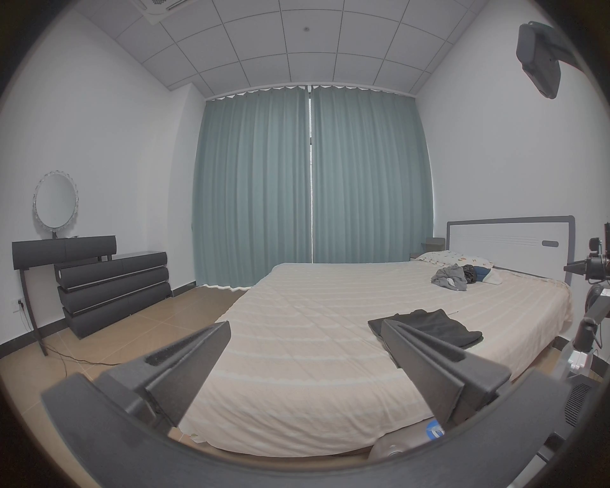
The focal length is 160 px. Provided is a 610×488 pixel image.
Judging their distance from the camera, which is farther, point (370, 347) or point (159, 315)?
point (159, 315)

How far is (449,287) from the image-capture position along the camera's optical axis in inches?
28.39

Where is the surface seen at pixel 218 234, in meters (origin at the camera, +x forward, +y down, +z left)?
(2.014, -0.136, 1.121)

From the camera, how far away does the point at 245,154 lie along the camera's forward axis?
6.318ft

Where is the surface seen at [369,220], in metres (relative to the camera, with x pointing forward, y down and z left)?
(1.928, -0.290, -0.800)

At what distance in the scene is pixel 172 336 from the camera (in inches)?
35.48

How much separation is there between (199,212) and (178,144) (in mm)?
952

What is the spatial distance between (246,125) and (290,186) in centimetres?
111.9

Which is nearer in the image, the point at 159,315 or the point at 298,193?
the point at 159,315

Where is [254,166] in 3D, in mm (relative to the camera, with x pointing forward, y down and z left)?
(1930, -996, 623)

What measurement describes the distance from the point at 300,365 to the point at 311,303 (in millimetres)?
366

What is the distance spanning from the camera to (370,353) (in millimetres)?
358

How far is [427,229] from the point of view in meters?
1.914

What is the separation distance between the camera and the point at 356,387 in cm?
26.4

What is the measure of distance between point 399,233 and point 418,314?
1698 millimetres

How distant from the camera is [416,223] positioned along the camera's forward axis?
1.912 m

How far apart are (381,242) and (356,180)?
2.724 ft

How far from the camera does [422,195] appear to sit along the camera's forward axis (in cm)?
186.8

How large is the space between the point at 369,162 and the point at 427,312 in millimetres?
1898

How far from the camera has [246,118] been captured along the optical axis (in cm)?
188.3

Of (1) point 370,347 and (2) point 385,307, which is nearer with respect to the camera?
(1) point 370,347

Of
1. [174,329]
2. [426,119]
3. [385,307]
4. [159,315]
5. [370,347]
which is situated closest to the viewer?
[370,347]

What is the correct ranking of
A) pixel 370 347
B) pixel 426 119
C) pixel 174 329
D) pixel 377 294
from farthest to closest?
pixel 426 119 → pixel 174 329 → pixel 377 294 → pixel 370 347
